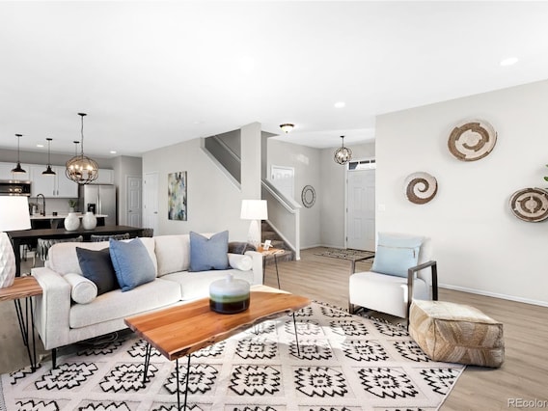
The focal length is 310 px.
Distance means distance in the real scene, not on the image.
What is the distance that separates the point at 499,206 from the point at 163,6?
4464 millimetres

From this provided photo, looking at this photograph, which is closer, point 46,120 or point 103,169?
point 46,120

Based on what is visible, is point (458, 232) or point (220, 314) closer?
point (220, 314)

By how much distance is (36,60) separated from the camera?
10.3ft

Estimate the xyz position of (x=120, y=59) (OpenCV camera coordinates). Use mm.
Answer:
(-1591, -1509, 3155)

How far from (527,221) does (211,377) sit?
13.5 feet

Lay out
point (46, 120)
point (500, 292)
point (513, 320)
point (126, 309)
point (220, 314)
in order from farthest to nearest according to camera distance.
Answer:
point (46, 120) → point (500, 292) → point (513, 320) → point (126, 309) → point (220, 314)

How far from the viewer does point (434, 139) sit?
4.70 meters

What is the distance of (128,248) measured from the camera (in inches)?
113

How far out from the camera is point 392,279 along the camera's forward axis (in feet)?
10.9

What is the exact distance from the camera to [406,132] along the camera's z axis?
4981mm

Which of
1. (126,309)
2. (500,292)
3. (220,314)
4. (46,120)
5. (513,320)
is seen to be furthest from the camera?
(46,120)

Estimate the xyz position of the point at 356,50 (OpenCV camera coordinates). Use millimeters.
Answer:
(796, -1504, 3065)

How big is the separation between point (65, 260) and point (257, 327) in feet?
6.17

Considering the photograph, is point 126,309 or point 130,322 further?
point 126,309

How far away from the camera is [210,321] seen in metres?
2.06

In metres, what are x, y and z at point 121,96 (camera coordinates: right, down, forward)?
(-2.16, -1.53, 4.32)

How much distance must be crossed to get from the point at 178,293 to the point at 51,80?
9.94ft

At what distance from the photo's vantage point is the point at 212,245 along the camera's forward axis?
3581 millimetres

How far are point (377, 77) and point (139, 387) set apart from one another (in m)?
3.84

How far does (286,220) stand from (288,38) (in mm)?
4638

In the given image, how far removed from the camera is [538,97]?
3.93 metres

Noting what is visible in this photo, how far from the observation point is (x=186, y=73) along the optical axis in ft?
11.6
